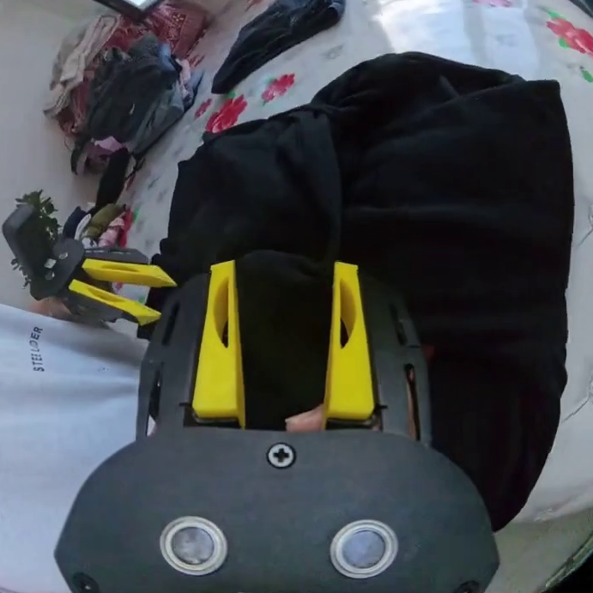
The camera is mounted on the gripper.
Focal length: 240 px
Taking depth into account, the surface at (214, 367) and the surface at (463, 408) are 0.164 metres apart.
Comparing how far the surface at (197, 86) and the surface at (463, 408) are from the camera, the farther is the surface at (197, 86).
Measured point to point, the surface at (442, 149) and the surface at (197, 86) are 0.851 metres apart.
The scene depth at the surface at (214, 367) is 0.070 metres.
The surface at (68, 226) lies at a distance from the surface at (169, 451) of about 0.854 metres.
The z-distance from the camera to the surface at (68, 226) is 0.507 metres.
Compared with the surface at (178, 350), the surface at (442, 149) is farther from the lens by 0.065 metres.
